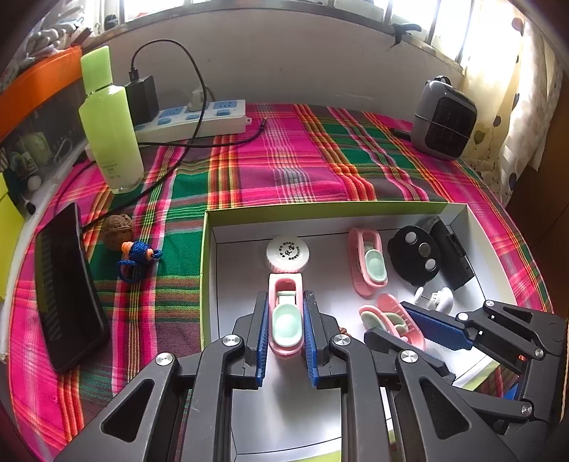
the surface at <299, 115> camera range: 321 mm
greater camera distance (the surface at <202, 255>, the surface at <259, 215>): the surface at <259, 215>
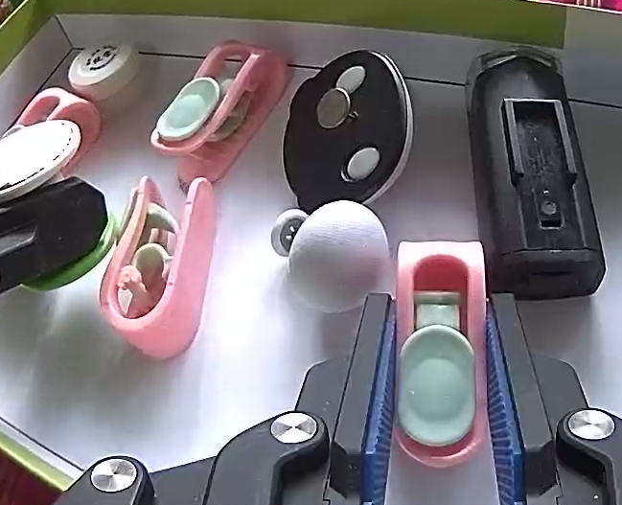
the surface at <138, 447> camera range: 138 mm
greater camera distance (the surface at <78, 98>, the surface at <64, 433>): the surface at <78, 98>
